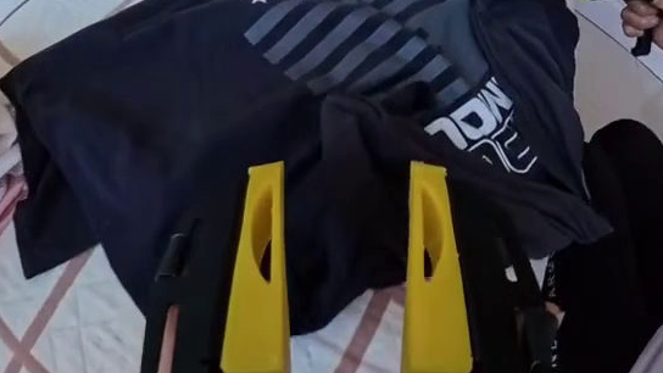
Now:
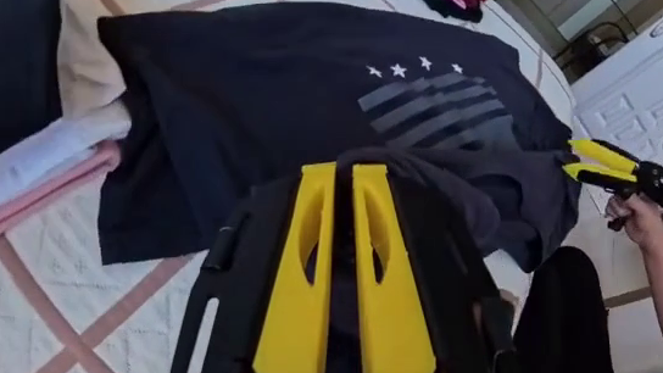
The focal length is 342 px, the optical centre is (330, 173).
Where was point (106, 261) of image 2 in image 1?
[28, 275]
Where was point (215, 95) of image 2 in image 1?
[96, 101]
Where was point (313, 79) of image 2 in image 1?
[195, 45]
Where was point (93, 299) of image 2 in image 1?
[27, 310]
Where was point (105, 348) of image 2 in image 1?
[39, 350]
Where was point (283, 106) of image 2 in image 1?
[163, 83]
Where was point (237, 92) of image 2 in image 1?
[116, 89]
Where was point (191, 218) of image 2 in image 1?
[83, 217]
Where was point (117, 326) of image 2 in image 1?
[43, 328]
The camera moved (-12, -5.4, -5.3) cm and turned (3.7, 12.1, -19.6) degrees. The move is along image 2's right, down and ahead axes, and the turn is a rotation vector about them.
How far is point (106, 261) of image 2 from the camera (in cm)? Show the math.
Same point in image 1: (28, 275)
Lens distortion: too large to triangulate
Estimated depth ~ 17.7 cm
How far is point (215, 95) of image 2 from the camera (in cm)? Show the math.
Same point in image 1: (96, 101)
Lens distortion: too large to triangulate
Estimated depth ~ 25.6 cm
